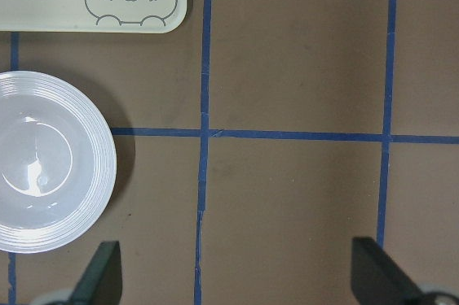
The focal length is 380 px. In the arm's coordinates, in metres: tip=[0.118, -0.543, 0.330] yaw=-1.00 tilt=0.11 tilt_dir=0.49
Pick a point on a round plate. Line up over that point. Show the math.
Round plate: pixel (28, 159)
Where the gripper would land: (213, 158)
Gap right in the picture ≈ -0.237 m
Gap up in the picture ≈ 0.003 m
Picture right, in the arm's axes = (cos(yaw), sin(yaw)) = (cos(-1.00), sin(-1.00)) = (0.540, -0.841)
Picture up, in the arm's axes = (-sin(yaw), cos(yaw)) = (0.841, 0.540)
Move = gap right * picture right + gap up * picture up = -0.237 * (0.540, -0.841) + 0.003 * (0.841, 0.540) = (-0.125, 0.201) m
Goal = tip + move = (0.118, -0.543) + (-0.125, 0.201) = (-0.007, -0.342) m
Distance to move = sqrt((-0.125)^2 + 0.201^2) = 0.237 m
Lined up before moving (within 0.02 m)? 0.237 >= 0.02, so no
